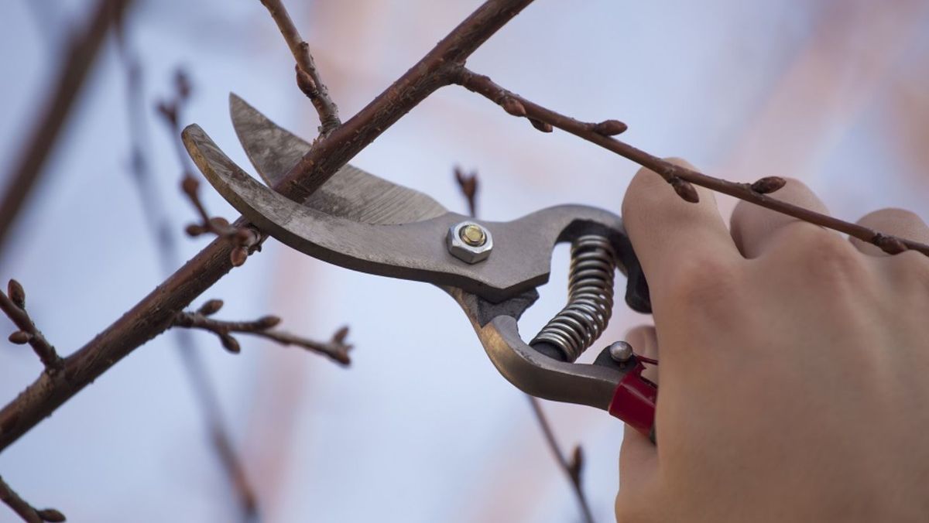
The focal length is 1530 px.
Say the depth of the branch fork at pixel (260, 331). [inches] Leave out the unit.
18.5
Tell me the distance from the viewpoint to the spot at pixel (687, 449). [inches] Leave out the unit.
15.4
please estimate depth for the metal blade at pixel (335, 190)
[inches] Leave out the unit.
18.1
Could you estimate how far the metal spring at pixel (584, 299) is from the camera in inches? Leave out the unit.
18.1
